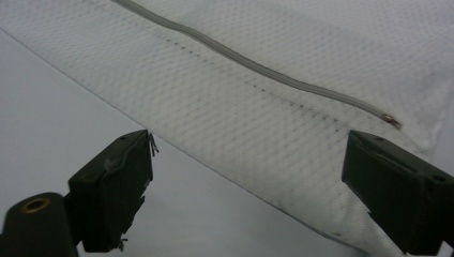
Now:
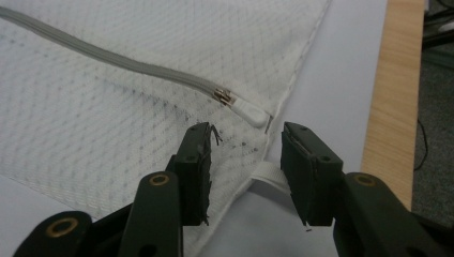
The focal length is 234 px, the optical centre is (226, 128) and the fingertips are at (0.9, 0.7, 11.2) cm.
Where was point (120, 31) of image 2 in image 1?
[274, 52]
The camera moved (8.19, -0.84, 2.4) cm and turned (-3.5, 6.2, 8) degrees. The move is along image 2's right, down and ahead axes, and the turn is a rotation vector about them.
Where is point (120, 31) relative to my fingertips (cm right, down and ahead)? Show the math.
Match in image 1: (274, 52)
Lens distortion: small
Corrected for the turn = (274, 52) rotated by (3.5, -6.2, -8) degrees = (237, 33)
Shift in x = 237 - 120 = 117 px
Pixels from centre = 237 - 226 = 11 px
Depth = (focal length * move right - pixels from centre * move ahead) / shift = (234 * 8.19 - 11 * 2.4) / 117 = (1916.46 - 26.4) / 117 = 1890.06 / 117 = 16.2 cm
Right of the camera = (x - centre x) * depth / focal length = (120 - 226) * 16.2 / 234 = -7.3 cm
Down from the camera = (y - centre y) * depth / focal length = (31 - 128) * 16.2 / 234 = -6.7 cm
Offset = (right, down, depth) - fingertips = (-7.3, -6.7, 16.2) - (0.9, 0.7, 11.2) = (-8.2, -7.4, 5.0) cm
If I closed now, would that point be between the fingertips? no
